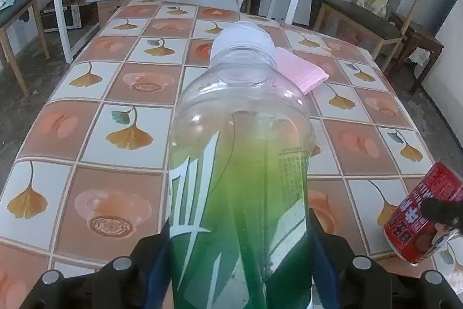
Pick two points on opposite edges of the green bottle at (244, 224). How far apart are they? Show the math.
True size ≈ 5.6 cm
Endpoints: (167, 224), (309, 224)
Apparent size = 309 - 167 = 142 px
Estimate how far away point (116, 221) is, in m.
0.20
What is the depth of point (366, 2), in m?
1.63
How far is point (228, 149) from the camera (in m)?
0.09
